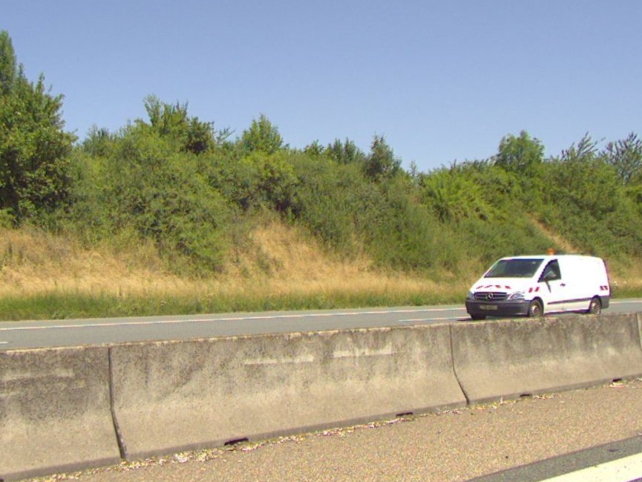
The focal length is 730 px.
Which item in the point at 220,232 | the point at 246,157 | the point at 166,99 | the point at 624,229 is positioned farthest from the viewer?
the point at 624,229

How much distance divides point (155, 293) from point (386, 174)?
2396cm

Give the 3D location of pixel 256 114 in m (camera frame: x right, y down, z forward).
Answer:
(-4.49, -8.36, 50.27)

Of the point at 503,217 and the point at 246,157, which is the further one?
the point at 503,217

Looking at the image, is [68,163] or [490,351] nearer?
[490,351]

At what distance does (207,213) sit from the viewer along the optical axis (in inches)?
1317

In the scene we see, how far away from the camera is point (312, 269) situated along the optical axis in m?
36.1

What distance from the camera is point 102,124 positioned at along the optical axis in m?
39.3

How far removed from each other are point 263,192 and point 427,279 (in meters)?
10.1

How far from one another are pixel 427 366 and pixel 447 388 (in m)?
0.29

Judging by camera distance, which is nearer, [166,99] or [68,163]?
[68,163]

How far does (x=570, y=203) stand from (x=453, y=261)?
21.6 m

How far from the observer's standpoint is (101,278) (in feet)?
78.0

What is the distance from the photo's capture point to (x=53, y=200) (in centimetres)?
2973

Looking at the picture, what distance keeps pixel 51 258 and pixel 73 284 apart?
4821mm

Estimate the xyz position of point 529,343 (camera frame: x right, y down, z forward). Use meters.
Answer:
(2.32, 1.13, 9.05)

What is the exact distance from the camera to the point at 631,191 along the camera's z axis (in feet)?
232

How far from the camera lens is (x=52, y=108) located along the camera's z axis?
37.0m

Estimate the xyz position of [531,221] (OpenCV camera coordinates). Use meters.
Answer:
(13.69, -1.26, 52.95)

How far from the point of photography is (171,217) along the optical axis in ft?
106

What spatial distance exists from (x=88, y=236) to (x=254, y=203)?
11.9 meters

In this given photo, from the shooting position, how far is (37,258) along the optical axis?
1053 inches

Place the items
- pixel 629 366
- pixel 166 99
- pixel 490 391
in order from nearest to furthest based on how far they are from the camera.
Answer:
1. pixel 490 391
2. pixel 629 366
3. pixel 166 99
